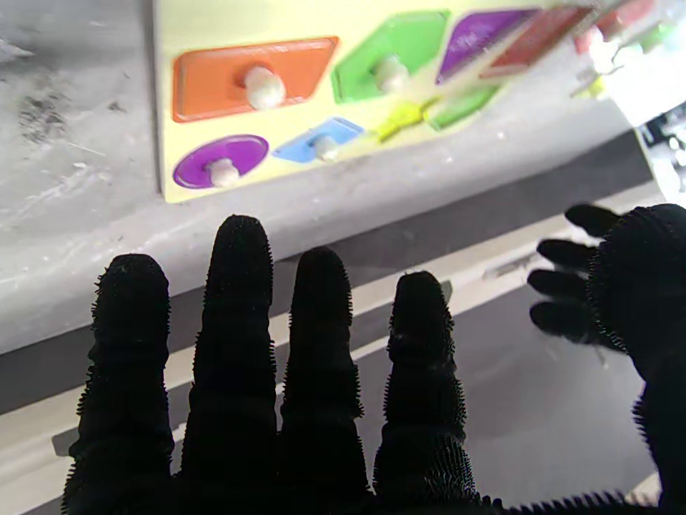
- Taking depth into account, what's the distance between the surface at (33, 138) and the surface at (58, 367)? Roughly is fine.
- Around 0.37 metres, point to point.
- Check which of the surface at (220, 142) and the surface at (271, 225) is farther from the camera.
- The surface at (271, 225) is further away.
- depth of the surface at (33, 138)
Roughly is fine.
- Approximately 0.12 metres.
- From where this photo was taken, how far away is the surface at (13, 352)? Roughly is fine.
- I'd say 0.38 metres.
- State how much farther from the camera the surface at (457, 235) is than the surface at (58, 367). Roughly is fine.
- Something like 0.32 metres.
